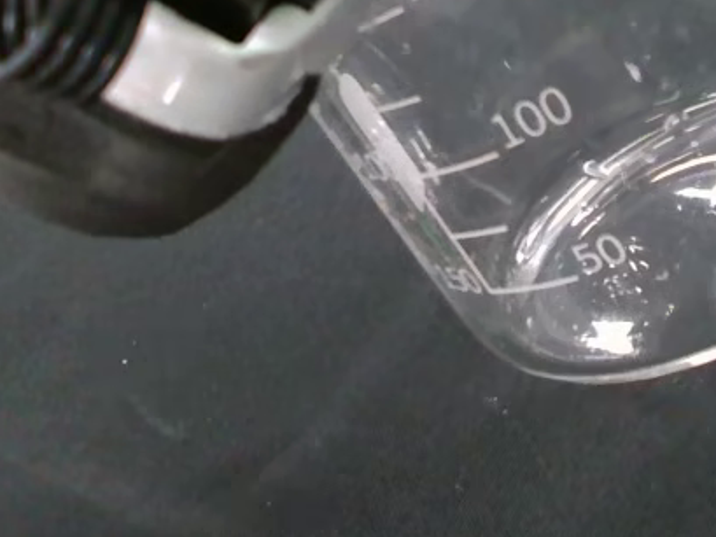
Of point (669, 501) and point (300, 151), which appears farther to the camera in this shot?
point (300, 151)

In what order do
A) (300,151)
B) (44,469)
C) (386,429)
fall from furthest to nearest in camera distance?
(300,151) > (44,469) > (386,429)

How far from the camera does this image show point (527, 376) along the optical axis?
0.641ft

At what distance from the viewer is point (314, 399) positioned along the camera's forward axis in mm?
218

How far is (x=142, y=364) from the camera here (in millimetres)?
256

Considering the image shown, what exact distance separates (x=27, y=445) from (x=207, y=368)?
4.7 cm

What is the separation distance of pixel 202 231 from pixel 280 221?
0.027m

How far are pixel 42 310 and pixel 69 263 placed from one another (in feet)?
0.064

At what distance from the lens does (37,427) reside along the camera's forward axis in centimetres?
25.7

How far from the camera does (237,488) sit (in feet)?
0.688

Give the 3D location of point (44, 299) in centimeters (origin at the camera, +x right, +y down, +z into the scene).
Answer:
(-8.6, 0.9, 30.2)

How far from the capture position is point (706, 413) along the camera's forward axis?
0.170 m

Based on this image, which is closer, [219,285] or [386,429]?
[386,429]

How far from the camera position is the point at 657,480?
0.166 meters

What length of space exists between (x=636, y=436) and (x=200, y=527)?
0.085 meters

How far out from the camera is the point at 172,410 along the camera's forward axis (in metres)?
0.238

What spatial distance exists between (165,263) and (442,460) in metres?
0.123

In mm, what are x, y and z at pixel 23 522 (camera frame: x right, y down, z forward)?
(-70, 54, 233)

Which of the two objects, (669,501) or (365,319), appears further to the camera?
(365,319)

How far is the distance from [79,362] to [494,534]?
0.439ft

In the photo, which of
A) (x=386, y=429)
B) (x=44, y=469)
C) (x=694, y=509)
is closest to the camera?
(x=694, y=509)

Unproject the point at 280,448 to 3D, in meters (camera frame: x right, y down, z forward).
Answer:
(-0.015, 0.036, 0.212)

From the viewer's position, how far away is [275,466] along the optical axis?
8.24 inches
